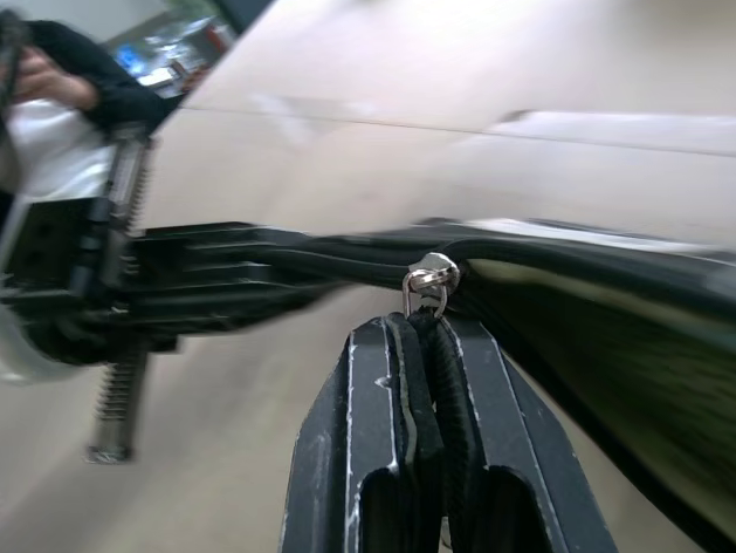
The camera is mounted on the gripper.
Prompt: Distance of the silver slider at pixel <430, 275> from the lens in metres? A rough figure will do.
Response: 0.09

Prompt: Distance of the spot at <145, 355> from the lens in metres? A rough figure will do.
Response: 0.15

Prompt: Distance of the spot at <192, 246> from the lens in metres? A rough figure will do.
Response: 0.15

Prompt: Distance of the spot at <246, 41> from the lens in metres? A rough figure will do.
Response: 0.57

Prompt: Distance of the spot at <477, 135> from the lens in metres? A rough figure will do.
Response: 0.25

